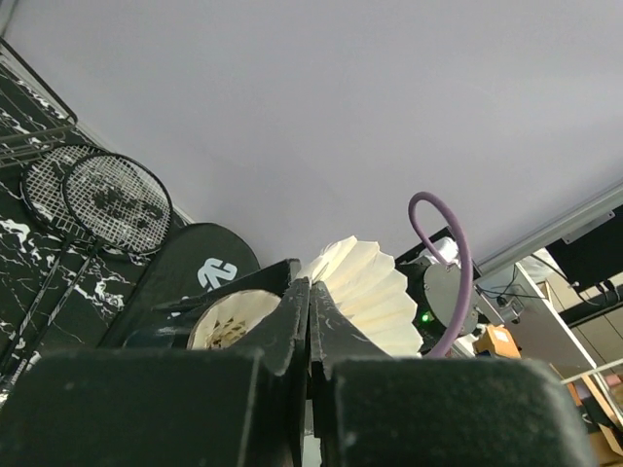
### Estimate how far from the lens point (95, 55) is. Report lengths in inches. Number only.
28

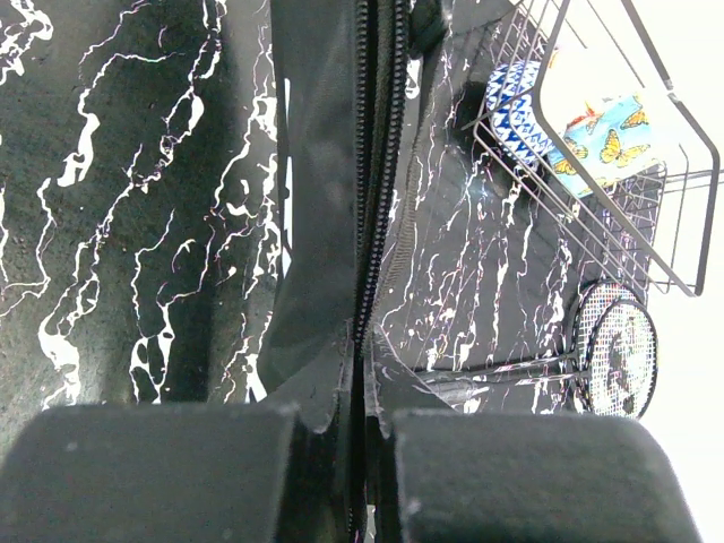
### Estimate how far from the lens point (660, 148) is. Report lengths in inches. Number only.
18

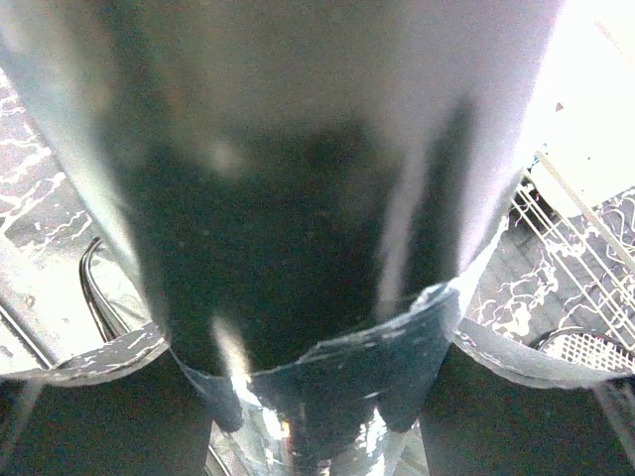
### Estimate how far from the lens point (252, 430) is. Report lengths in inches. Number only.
3

